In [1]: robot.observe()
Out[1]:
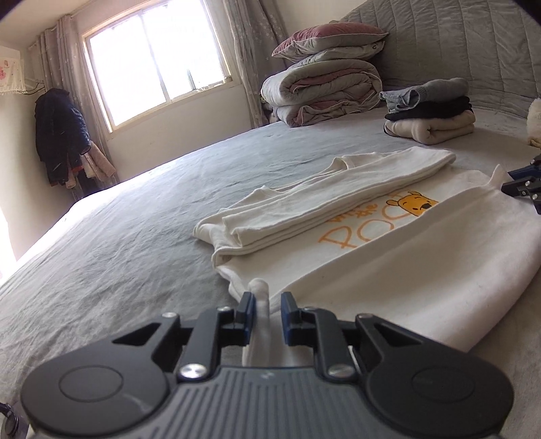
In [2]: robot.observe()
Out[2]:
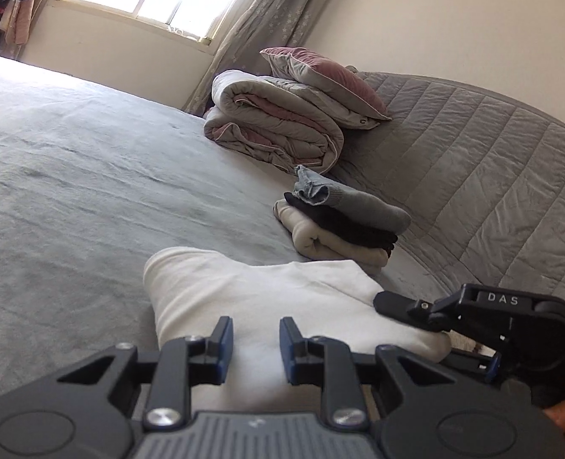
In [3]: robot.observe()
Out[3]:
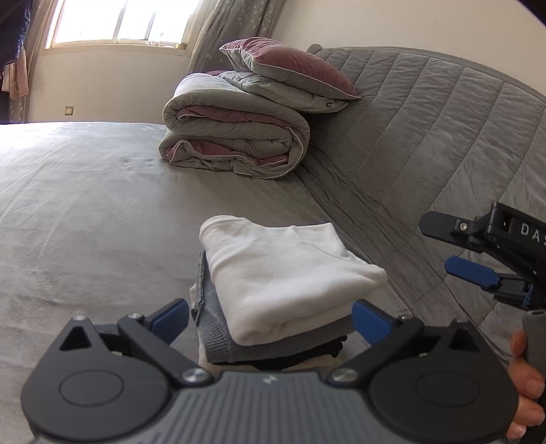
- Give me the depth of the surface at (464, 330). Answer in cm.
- 7.3 centimetres.
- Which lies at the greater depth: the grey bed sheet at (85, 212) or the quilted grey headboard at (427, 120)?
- The quilted grey headboard.
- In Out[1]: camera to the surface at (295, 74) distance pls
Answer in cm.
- 90.8 centimetres.
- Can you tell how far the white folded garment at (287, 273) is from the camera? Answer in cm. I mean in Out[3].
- 27.0 centimetres.
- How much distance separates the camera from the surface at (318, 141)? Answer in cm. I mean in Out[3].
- 92.4 centimetres.
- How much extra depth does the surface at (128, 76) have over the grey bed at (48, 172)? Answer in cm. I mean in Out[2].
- 172.4 centimetres.
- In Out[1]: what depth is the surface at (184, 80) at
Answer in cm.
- 218.1 centimetres.
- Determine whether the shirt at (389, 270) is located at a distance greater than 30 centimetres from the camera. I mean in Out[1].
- No.
